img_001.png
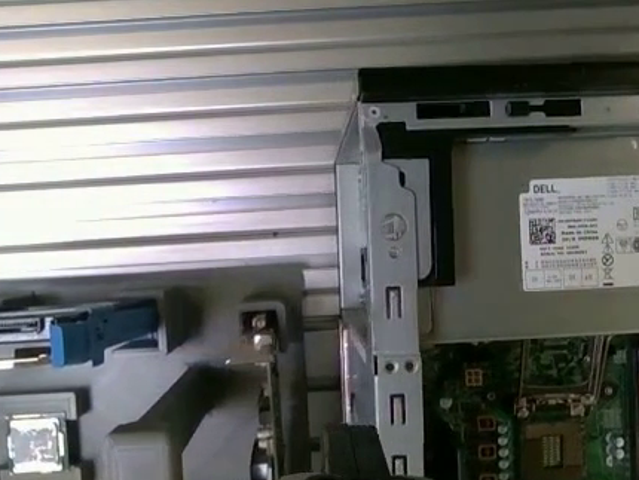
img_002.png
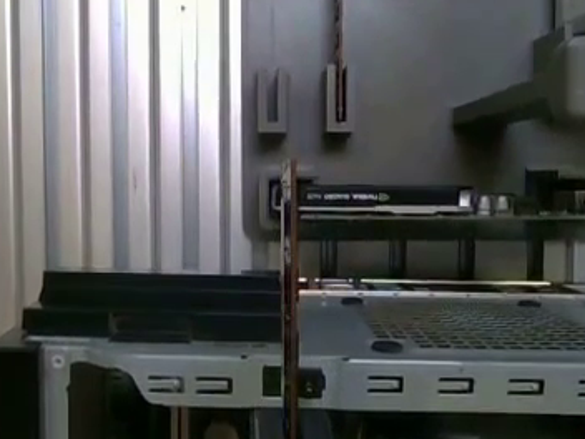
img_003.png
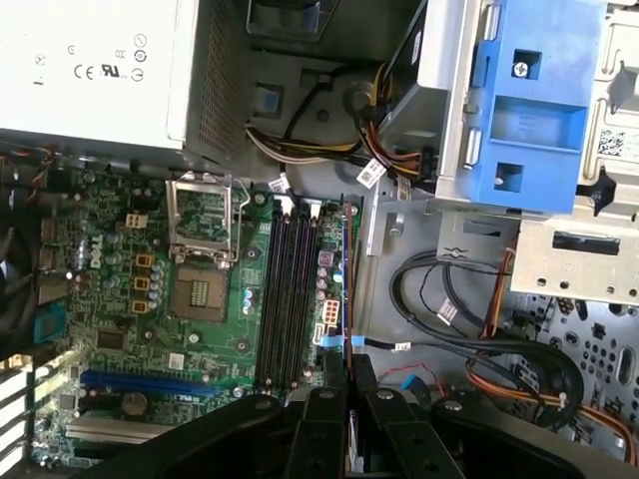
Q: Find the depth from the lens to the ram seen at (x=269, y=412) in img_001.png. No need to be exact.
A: 12 inches
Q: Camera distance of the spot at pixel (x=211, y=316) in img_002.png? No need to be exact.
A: 9 inches
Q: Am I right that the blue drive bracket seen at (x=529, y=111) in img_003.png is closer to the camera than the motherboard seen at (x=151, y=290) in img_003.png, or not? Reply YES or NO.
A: YES
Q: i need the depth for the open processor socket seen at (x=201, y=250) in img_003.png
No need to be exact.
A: 12 inches
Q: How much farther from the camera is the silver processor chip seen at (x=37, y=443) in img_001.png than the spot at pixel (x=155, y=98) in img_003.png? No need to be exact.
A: 8 inches
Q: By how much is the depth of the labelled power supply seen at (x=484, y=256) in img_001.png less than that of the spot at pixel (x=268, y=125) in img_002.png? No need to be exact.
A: 5 inches
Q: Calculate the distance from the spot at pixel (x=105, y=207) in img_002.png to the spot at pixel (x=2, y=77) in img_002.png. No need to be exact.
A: 4 inches
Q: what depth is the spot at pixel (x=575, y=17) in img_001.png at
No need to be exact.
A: 15 inches
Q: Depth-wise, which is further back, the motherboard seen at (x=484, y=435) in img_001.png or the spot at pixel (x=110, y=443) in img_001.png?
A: the motherboard seen at (x=484, y=435) in img_001.png
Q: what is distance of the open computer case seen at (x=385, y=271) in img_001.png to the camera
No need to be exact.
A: 8 inches
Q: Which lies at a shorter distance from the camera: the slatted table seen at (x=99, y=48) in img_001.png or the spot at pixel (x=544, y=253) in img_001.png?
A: the spot at pixel (x=544, y=253) in img_001.png
